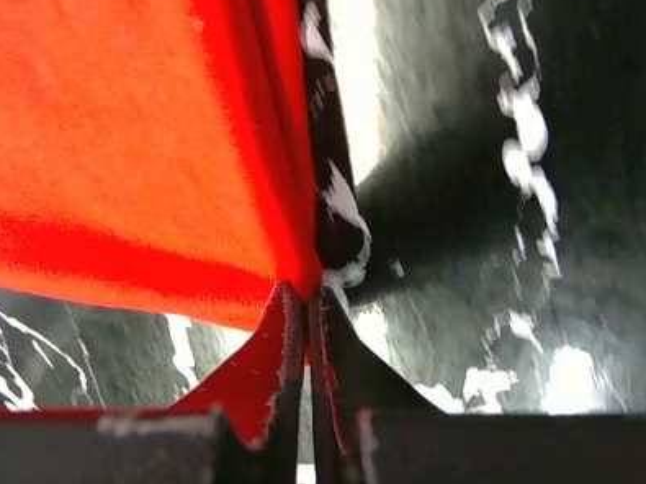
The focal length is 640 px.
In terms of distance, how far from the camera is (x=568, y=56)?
101mm

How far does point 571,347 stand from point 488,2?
0.072 meters

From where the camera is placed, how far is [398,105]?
11.8cm

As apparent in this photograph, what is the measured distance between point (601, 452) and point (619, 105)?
3.28 inches

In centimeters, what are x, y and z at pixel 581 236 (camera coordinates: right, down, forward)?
(4.7, -0.1, 11.8)

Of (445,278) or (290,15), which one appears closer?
(290,15)

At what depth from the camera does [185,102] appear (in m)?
0.127

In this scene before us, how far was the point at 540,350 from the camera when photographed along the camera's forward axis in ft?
0.447

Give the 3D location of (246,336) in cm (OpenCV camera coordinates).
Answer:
(-2.1, 2.5, 17.2)

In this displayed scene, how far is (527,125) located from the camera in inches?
4.34

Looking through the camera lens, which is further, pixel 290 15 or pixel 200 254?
pixel 200 254

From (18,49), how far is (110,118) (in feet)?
0.082

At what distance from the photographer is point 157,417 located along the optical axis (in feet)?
0.113

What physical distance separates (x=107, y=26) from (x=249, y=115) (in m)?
0.034

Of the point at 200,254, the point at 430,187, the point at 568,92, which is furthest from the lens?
the point at 200,254

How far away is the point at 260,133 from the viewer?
12.4 cm

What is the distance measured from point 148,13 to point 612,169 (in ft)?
0.290

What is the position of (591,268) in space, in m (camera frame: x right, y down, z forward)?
(0.050, 0.005, 0.121)

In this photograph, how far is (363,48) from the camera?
0.114 metres

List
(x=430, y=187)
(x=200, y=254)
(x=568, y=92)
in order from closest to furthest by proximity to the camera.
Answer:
(x=568, y=92) → (x=430, y=187) → (x=200, y=254)

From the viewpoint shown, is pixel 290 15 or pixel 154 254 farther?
pixel 154 254

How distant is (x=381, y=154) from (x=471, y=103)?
0.068 ft

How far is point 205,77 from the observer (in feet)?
0.399
